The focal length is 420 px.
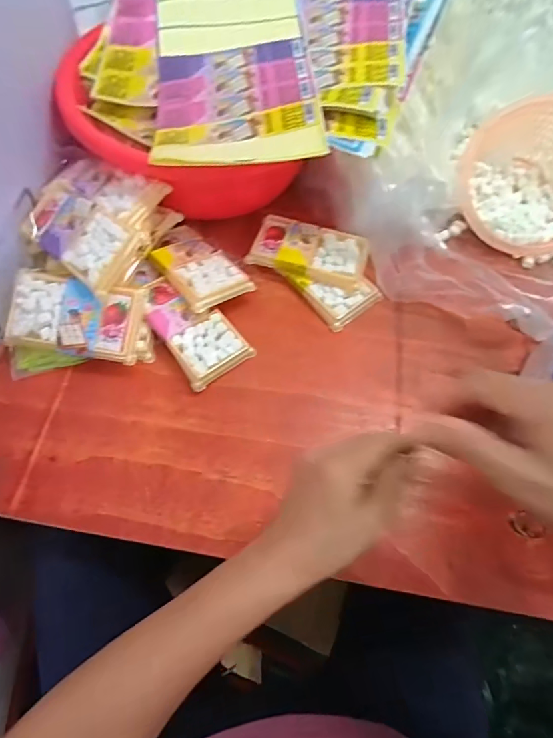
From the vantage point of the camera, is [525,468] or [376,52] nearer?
[525,468]

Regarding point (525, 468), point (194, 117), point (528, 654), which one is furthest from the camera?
point (528, 654)

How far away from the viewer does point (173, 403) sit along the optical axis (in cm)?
42.3

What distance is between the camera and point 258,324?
0.48m

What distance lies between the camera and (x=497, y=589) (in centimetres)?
37.2

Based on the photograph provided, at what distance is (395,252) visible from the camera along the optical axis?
0.48 metres

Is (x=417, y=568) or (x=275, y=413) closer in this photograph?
(x=417, y=568)

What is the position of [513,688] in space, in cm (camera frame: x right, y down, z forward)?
(49.0, 66.3, 88.4)

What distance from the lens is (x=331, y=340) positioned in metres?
0.48

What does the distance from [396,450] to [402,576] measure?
0.17 meters

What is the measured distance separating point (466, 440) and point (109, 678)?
0.825ft

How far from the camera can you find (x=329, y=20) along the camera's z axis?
513 millimetres

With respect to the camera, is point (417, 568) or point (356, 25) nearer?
point (417, 568)

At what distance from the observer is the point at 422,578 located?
370 mm

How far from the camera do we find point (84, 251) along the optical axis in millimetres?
413

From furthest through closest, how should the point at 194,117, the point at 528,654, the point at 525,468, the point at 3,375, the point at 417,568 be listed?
the point at 528,654 → the point at 194,117 → the point at 3,375 → the point at 417,568 → the point at 525,468

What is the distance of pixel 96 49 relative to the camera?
495 mm

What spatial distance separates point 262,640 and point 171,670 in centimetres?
63.6

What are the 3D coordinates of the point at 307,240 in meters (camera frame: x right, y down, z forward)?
(0.035, -0.152, 0.508)

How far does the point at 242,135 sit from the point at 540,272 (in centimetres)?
40.3

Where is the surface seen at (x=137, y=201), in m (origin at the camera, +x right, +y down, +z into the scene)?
(-0.145, -0.174, 0.438)

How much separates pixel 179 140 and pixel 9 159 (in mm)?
374

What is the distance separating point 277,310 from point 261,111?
0.21 m
